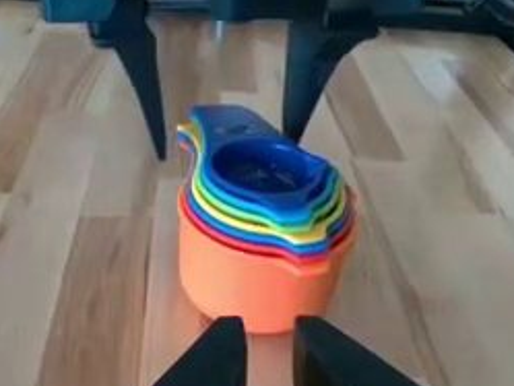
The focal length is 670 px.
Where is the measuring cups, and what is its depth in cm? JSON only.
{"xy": [267, 228], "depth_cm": 28.5}
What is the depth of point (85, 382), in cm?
29.2
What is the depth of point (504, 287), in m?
0.37
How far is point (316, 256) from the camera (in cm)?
28.6
